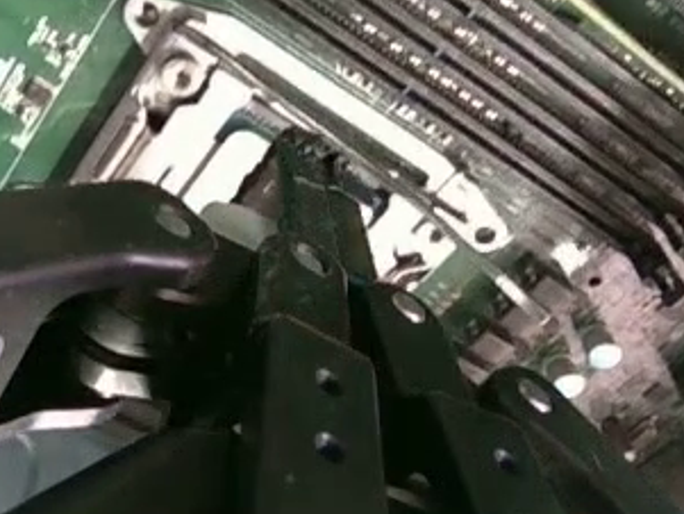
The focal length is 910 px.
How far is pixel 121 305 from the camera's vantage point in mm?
104

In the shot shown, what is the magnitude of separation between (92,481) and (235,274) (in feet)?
0.156

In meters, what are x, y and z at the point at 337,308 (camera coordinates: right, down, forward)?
(-0.001, 0.007, 0.117)

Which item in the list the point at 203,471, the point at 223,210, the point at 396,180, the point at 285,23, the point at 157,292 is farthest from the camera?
the point at 396,180

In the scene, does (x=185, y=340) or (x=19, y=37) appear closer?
(x=185, y=340)

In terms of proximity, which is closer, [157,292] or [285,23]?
[157,292]

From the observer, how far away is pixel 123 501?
0.243ft

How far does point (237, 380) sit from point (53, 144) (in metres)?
0.124

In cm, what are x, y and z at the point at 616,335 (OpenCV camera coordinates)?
(7.0, 2.0, 24.0)

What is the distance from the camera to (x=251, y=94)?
0.189 meters

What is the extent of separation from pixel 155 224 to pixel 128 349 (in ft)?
0.051

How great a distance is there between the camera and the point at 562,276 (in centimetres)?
22.8

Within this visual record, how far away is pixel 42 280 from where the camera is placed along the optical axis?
0.089m

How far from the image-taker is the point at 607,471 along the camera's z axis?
11.1 centimetres

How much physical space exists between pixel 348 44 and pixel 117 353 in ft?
0.333

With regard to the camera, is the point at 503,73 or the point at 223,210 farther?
the point at 503,73

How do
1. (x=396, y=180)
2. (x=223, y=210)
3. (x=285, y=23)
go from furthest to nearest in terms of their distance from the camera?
(x=396, y=180)
(x=285, y=23)
(x=223, y=210)

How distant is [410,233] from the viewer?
21.2cm

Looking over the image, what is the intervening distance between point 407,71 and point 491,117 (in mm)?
23

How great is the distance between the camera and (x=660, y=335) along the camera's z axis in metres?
0.241

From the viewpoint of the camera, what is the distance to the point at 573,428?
11.8cm

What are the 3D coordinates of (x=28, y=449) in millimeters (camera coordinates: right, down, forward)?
(-84, 51, 234)

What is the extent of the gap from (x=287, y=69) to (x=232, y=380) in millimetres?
107
